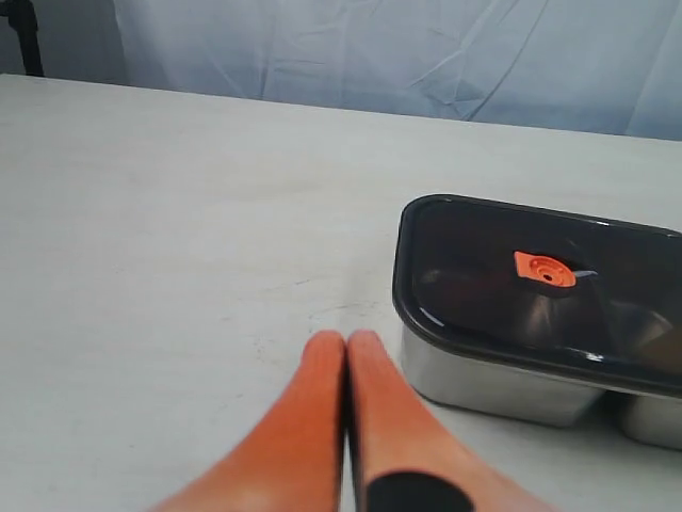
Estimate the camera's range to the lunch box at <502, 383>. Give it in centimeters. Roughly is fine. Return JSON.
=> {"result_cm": 28}
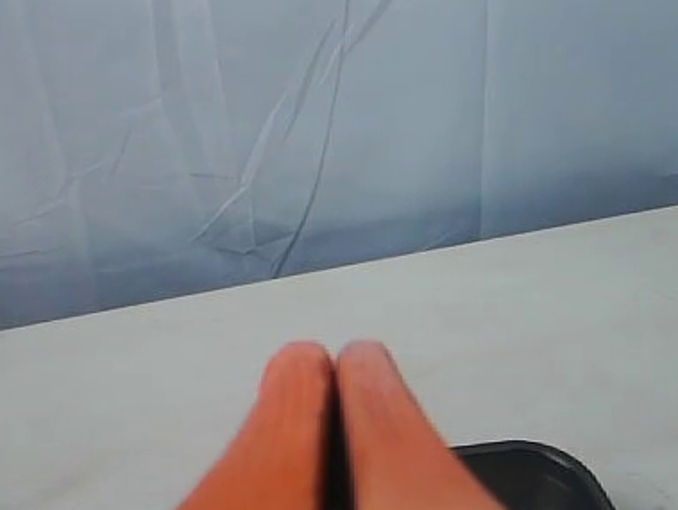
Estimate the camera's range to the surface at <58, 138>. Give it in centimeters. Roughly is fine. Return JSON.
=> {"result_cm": 75}
